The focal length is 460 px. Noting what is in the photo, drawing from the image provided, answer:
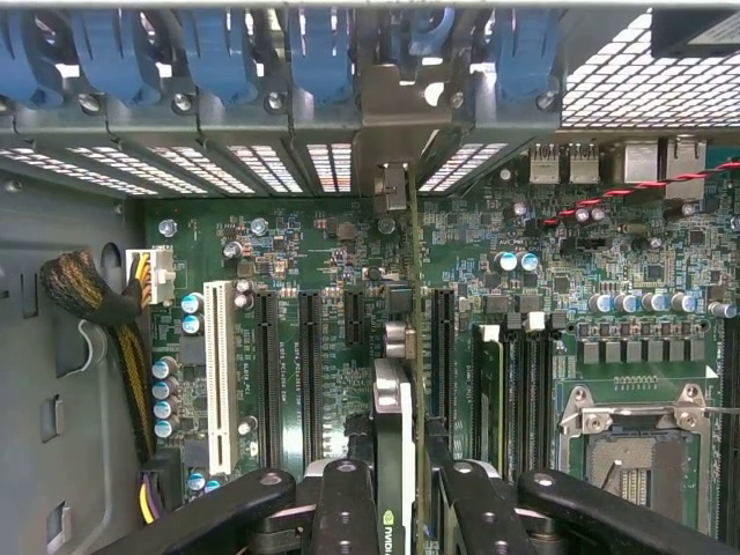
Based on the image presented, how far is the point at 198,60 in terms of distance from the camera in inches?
3.44

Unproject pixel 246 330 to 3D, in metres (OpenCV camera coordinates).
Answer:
(-0.057, 0.022, 0.212)

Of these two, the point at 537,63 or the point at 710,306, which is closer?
the point at 537,63

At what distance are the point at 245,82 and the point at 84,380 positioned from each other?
0.456ft

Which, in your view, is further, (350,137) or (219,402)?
(219,402)

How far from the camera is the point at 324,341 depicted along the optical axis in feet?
0.702

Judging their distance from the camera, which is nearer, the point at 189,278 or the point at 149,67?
the point at 149,67

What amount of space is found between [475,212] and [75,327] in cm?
17.1

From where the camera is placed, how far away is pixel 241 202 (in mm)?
209

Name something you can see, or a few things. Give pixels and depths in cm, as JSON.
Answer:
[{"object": "green motherboard", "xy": [554, 301], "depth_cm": 21.7}, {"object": "gpu", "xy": [397, 463], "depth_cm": 13.1}]

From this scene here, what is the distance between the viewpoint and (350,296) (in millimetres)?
211

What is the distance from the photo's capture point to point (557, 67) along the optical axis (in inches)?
4.03

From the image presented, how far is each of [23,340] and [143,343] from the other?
0.063m

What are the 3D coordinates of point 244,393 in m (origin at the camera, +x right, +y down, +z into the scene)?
(-0.058, 0.052, 0.213)

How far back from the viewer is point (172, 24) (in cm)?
9.2

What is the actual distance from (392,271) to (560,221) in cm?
7.6

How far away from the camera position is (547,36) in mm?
88

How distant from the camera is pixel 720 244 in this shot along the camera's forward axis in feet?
0.717
